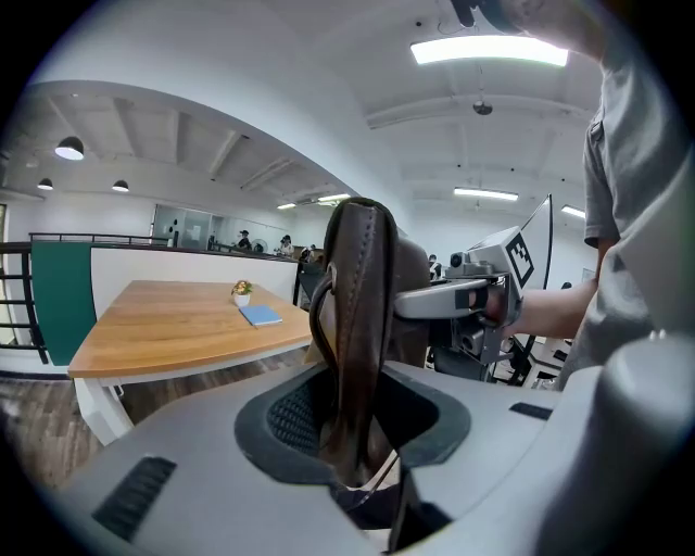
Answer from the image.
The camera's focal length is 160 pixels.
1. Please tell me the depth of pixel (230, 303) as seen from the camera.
It's about 81.3 cm away.
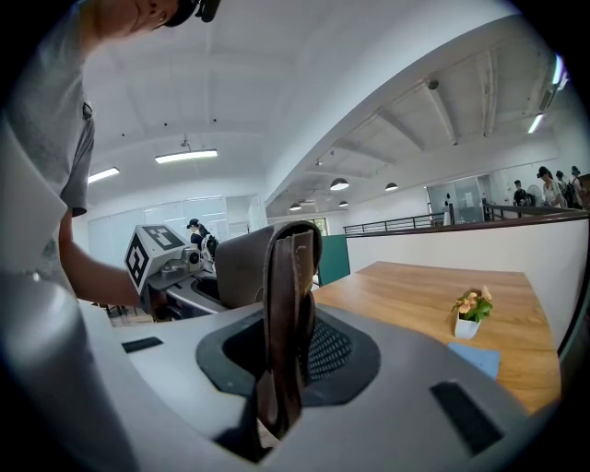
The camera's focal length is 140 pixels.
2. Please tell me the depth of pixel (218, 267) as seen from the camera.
It's about 14.8 cm away.
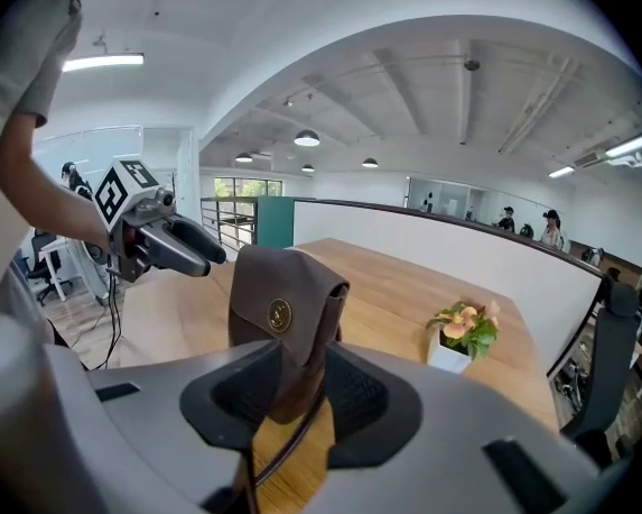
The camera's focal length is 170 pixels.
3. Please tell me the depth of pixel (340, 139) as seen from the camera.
It's about 546.3 cm away.
